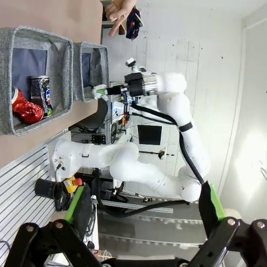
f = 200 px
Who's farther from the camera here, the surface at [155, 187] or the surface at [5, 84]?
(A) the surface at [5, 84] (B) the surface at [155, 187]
B

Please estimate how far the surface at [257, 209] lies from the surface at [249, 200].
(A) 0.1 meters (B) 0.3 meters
B

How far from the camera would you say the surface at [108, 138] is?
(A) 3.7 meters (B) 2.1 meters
B

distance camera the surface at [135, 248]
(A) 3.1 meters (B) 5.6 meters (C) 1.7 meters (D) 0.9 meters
A

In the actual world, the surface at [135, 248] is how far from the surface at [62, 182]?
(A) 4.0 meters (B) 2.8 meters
B

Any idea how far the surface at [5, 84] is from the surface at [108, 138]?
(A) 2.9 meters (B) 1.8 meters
B

